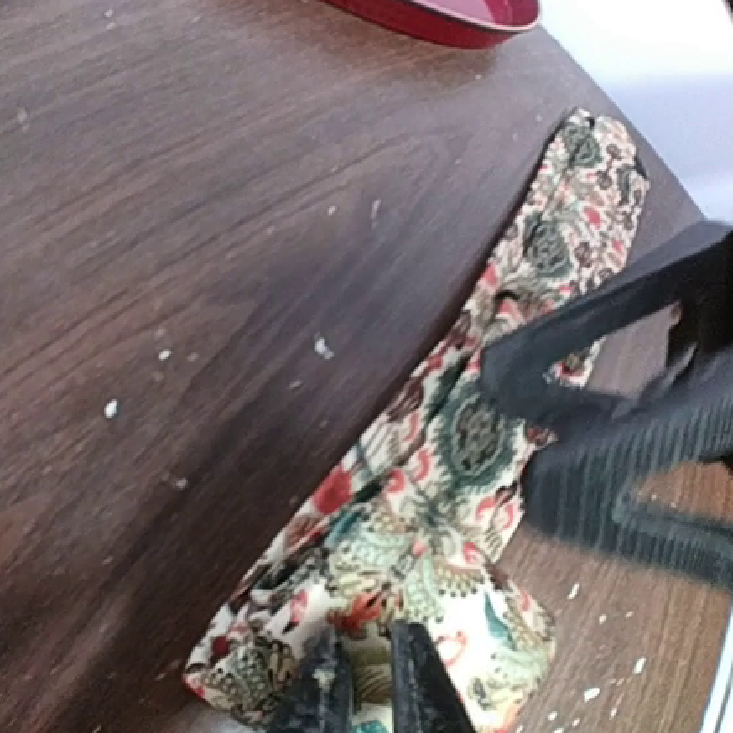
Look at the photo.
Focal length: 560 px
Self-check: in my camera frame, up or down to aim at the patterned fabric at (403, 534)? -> up
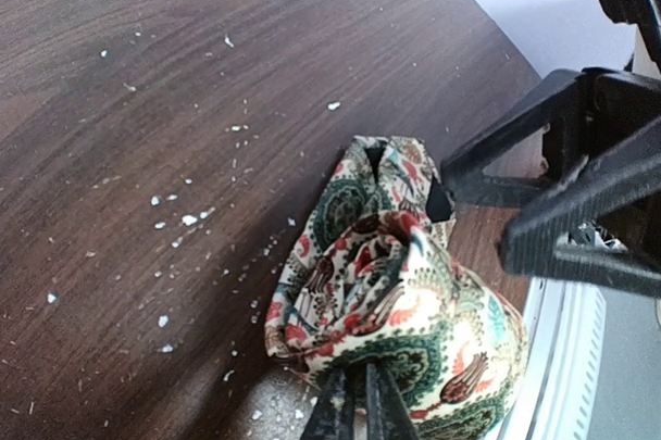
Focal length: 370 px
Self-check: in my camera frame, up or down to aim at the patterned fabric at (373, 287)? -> up
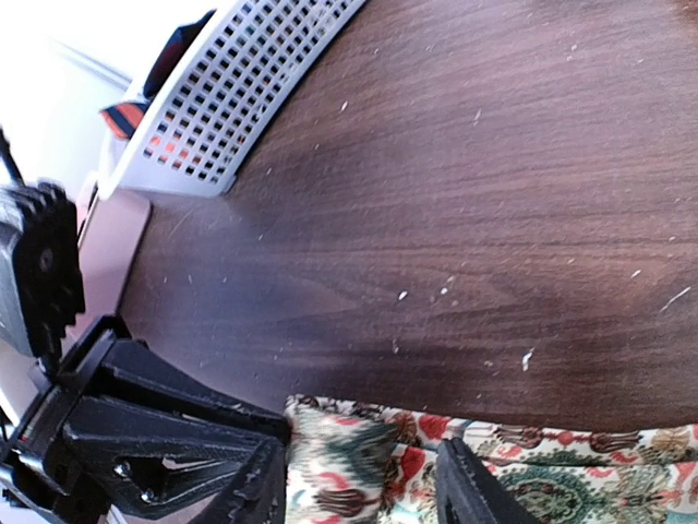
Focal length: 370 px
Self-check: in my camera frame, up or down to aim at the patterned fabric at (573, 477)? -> down
